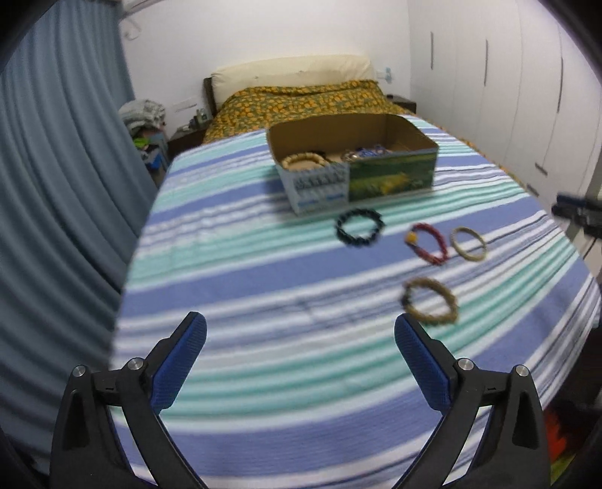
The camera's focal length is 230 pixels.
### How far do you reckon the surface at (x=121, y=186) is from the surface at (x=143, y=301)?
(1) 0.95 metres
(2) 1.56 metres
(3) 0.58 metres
2

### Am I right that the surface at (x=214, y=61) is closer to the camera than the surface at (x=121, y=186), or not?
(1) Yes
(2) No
2

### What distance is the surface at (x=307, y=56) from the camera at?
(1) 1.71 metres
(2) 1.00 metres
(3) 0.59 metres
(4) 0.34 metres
1

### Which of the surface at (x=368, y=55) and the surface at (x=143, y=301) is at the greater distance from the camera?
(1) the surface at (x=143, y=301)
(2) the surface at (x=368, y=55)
2

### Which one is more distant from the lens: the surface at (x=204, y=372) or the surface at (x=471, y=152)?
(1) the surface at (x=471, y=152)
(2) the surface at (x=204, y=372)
1

